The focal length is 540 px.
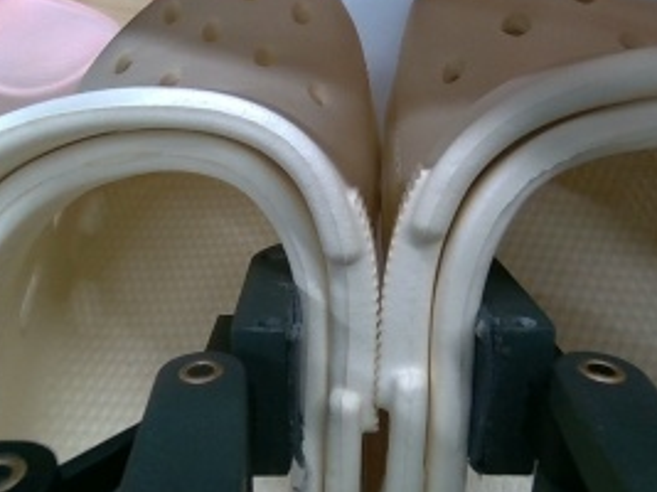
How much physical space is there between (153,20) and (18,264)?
68mm

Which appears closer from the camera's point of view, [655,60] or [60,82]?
[655,60]

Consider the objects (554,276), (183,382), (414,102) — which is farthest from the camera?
(554,276)

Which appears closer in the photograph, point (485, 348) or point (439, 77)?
point (485, 348)

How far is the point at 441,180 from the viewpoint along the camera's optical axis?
7.8 cm

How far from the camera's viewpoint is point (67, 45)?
0.962 ft

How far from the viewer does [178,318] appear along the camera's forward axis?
168mm

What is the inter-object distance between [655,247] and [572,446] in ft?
0.381

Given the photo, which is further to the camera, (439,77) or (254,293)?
(439,77)

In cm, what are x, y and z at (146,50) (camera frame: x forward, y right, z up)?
(12.5, -4.2, 4.5)

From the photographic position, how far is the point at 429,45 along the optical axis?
0.118 meters

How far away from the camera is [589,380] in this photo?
0.227ft

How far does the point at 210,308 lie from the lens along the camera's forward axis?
16.7 centimetres

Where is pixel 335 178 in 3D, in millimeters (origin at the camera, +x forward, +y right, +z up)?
(84, 1, 11)

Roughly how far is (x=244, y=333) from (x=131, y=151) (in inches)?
1.48

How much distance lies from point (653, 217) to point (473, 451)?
4.46 inches

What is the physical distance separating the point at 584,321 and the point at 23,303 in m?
0.149

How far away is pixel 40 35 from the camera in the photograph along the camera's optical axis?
0.992ft

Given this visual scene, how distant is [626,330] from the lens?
143 mm

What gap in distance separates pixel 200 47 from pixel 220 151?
0.165 feet

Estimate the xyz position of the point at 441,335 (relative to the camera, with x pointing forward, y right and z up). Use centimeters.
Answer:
(8.2, 1.7, -1.4)

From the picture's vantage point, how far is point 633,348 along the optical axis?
139mm

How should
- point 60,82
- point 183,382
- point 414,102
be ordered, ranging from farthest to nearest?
point 60,82
point 414,102
point 183,382
